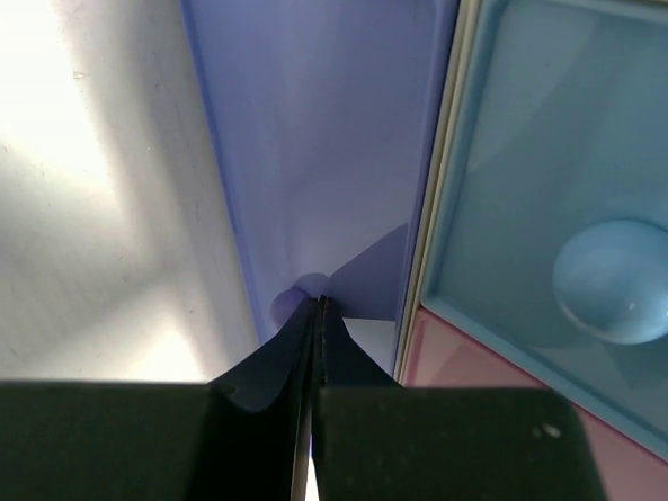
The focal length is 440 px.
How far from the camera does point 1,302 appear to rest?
4.56 inches

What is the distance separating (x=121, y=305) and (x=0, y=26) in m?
0.086

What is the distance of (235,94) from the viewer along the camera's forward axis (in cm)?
12.0

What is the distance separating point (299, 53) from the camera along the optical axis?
0.099 meters

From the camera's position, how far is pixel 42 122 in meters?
0.103

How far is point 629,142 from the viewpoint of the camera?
0.224 ft

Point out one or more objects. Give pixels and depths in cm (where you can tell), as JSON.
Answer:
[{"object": "small violet knob", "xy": [287, 304]}, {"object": "pink drawer", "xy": [471, 358], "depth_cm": 11.4}, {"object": "light blue drawer", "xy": [539, 172], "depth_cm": 8.0}]

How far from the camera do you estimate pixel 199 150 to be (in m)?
0.143

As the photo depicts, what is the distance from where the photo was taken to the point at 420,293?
0.381 feet

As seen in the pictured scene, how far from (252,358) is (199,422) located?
0.060 meters

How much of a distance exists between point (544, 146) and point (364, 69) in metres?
0.039

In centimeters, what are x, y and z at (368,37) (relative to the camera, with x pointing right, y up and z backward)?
(0.7, 4.2, -8.6)

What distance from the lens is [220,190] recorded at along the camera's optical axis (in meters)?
0.158

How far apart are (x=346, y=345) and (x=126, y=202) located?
79 mm

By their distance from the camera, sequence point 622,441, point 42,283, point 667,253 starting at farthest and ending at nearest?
point 42,283 > point 622,441 > point 667,253

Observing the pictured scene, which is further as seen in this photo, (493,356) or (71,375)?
(71,375)

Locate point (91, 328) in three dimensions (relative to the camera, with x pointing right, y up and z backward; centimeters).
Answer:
(-7.9, -2.5, -14.2)

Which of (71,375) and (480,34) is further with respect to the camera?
(71,375)
